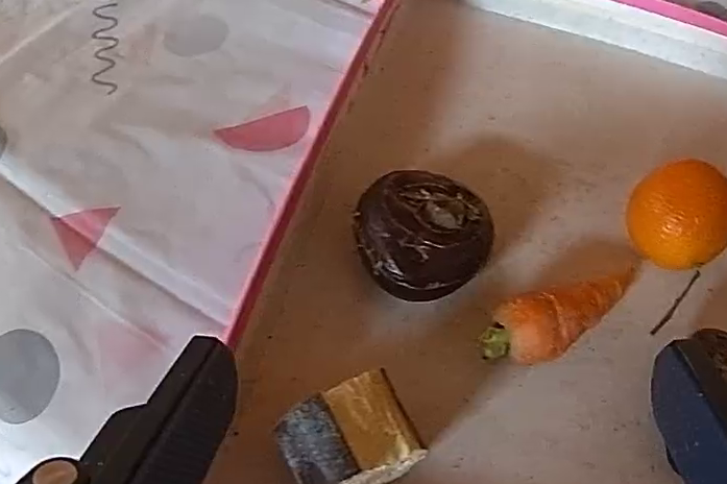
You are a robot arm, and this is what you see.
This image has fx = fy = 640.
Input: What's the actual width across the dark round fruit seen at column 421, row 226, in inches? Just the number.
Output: 1.6
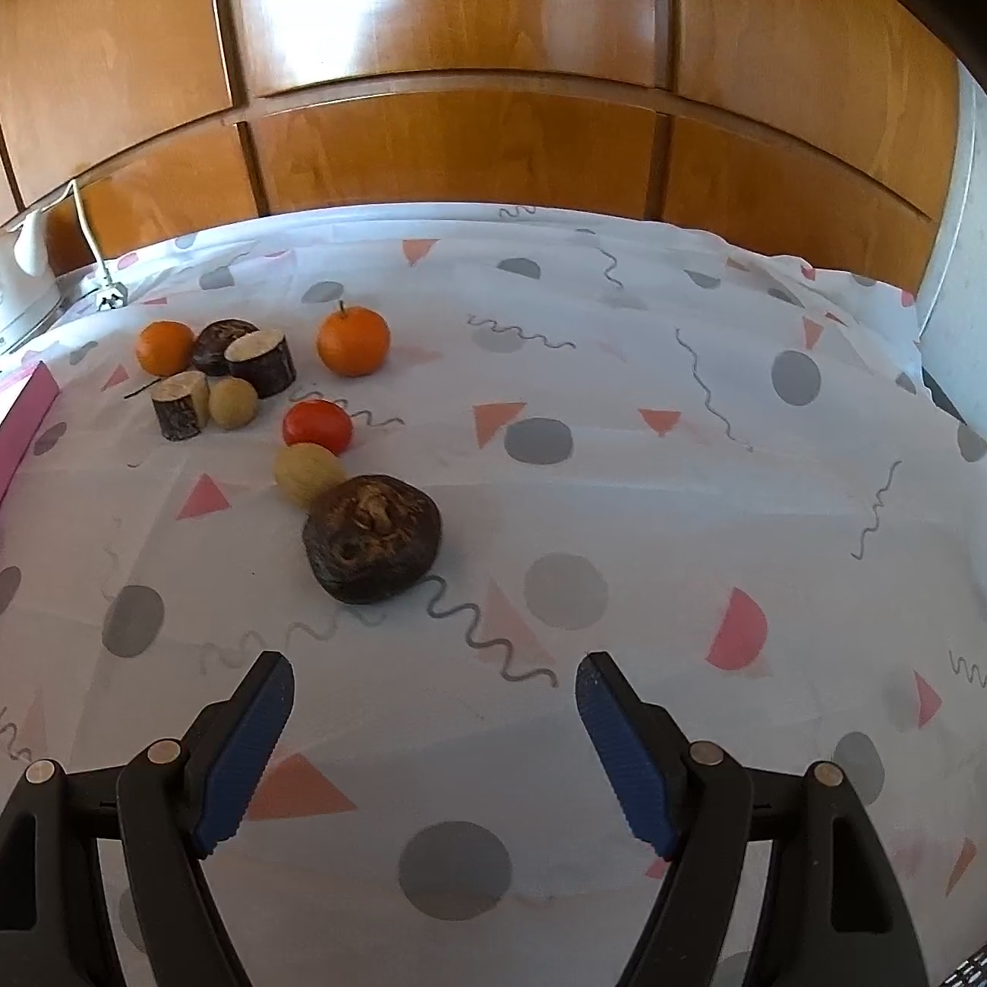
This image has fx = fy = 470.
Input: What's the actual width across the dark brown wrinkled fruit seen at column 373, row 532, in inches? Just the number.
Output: 1.8
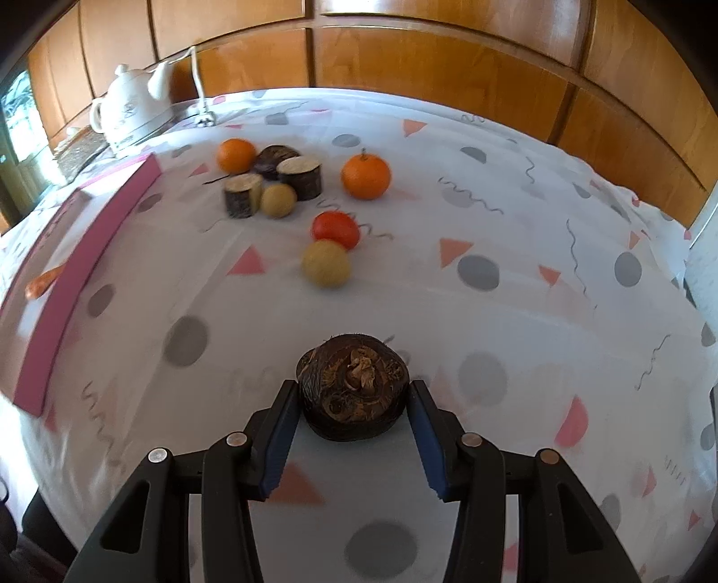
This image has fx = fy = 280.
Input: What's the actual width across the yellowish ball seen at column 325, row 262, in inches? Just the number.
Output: 1.1
